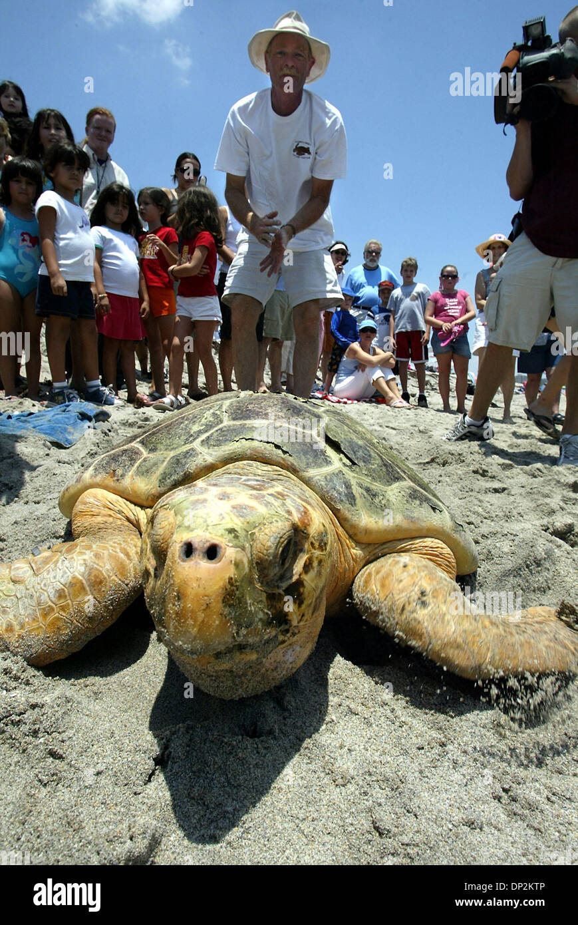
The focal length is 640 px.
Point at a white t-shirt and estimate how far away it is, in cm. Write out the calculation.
Position in the image: (285, 157)
Edge pixels: (257, 92), (326, 246)
Apparent size = √((326 − 257)² + (246 − 92)²) = 169 px
Physical size ≈ 70.4 cm
Distance from the camera = focal length × physical size / apparent size = 640 × 70.4 / 169 = 266.6 cm
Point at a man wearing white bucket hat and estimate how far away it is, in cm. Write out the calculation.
Position in the image: (284, 196)
Edge pixels: (292, 10), (295, 390)
Apparent size = √((295 − 292)² + (390 − 10)²) = 380 px
Physical size ≈ 160.7 cm
Distance from the camera = focal length × physical size / apparent size = 640 × 160.7 / 380 = 270.7 cm
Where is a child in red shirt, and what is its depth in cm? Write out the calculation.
Position in the image: (194, 289)
Edge pixels: (183, 406), (201, 186)
Apparent size = √((201 − 183)² + (406 − 186)²) = 221 px
Physical size ≈ 126.6 cm
Distance from the camera = focal length × physical size / apparent size = 640 × 126.6 / 221 = 366.6 cm
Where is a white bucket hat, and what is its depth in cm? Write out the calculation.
Position in the image: (289, 27)
Edge pixels: (253, 35), (330, 54)
Apparent size = √((330 − 253)² + (54 − 35)²) = 79 px
Physical size ≈ 33.0 cm
Distance from the camera = focal length × physical size / apparent size = 640 × 33.0 / 79 = 267.3 cm
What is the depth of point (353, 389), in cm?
467.9
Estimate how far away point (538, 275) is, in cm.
272.3
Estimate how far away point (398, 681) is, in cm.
145.9
